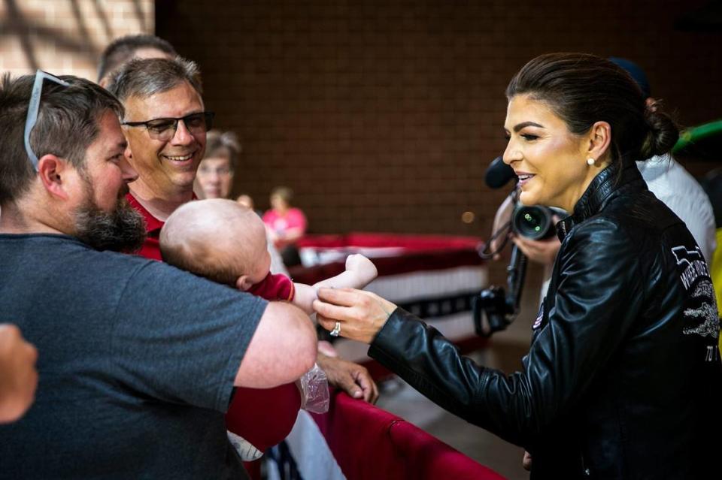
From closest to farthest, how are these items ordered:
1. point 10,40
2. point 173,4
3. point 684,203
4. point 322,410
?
1. point 322,410
2. point 684,203
3. point 10,40
4. point 173,4

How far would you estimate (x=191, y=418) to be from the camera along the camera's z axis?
4.38ft

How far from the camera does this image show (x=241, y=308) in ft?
3.93

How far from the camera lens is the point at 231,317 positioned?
3.89 feet

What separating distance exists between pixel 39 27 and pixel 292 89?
6.08 meters

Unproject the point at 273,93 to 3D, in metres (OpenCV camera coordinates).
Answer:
(-1.35, -2.26, 11.30)

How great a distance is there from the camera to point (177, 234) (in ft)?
4.33

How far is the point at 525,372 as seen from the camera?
1421 millimetres

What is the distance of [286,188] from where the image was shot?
37.2ft

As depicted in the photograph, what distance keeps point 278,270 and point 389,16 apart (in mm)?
9577

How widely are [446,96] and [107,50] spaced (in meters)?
8.57

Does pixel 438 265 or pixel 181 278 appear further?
pixel 438 265

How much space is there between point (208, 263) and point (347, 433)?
895mm

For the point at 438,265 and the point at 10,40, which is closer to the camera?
the point at 10,40

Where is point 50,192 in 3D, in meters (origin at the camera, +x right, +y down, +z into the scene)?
(-0.57, -0.09, 1.34)

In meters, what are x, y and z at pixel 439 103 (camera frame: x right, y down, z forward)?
(1.24, -2.16, 11.62)

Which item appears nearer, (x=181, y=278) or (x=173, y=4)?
(x=181, y=278)

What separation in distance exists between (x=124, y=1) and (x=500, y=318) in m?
4.17

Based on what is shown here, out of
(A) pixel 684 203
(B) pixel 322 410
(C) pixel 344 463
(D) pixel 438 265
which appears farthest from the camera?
(D) pixel 438 265

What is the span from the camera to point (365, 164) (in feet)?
37.9

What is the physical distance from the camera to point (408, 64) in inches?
452

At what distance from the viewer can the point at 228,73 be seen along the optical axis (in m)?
11.2

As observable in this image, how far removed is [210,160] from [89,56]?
69.8 inches
